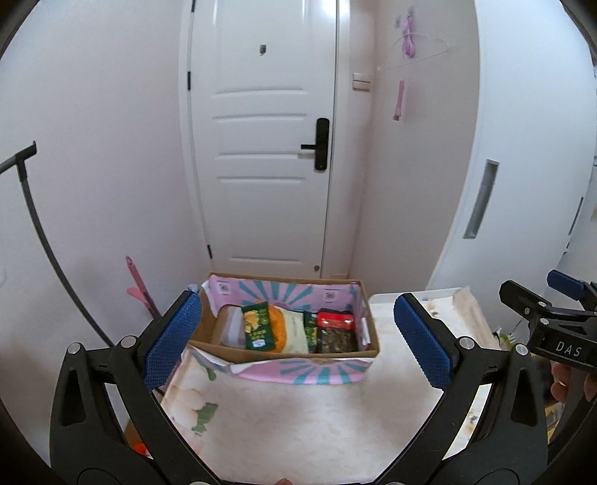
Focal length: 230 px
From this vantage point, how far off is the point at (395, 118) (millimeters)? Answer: 642 mm.
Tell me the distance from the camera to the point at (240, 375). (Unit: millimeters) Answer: 342 mm.
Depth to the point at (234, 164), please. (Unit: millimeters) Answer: 1189 mm.
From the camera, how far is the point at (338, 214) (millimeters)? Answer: 1329 mm.
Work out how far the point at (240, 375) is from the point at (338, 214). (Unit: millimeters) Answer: 1097 mm.
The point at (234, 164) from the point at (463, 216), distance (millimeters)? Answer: 1101 mm.
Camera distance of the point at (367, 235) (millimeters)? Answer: 1156 mm.
